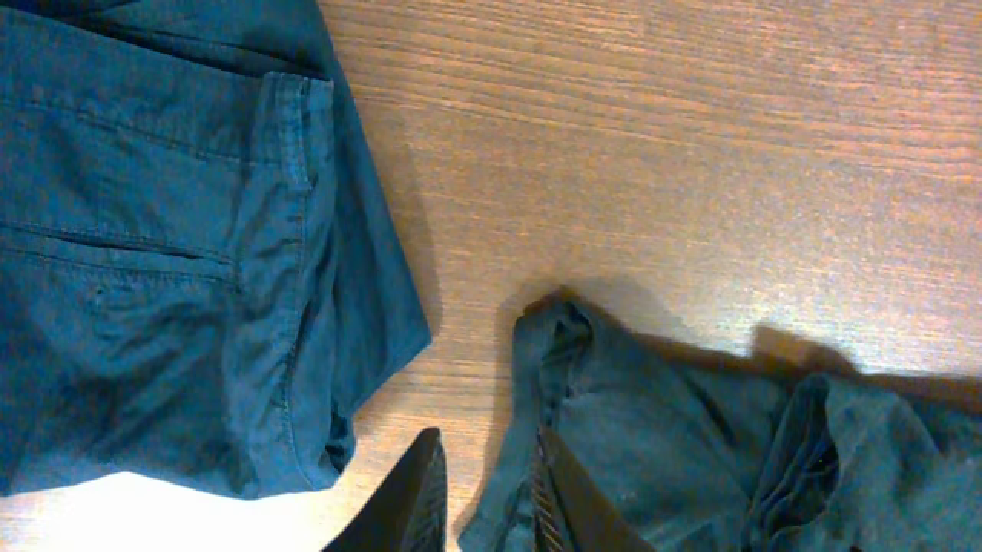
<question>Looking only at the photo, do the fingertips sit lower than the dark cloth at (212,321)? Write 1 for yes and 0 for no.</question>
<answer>1.</answer>
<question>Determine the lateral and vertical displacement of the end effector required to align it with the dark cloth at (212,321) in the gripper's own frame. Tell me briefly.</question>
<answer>It's 14.9 cm left and 6.6 cm down.</answer>
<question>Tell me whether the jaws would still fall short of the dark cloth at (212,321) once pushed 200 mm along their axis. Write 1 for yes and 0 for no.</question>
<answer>0</answer>
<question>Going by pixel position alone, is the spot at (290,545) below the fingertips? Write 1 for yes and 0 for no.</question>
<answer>1.</answer>
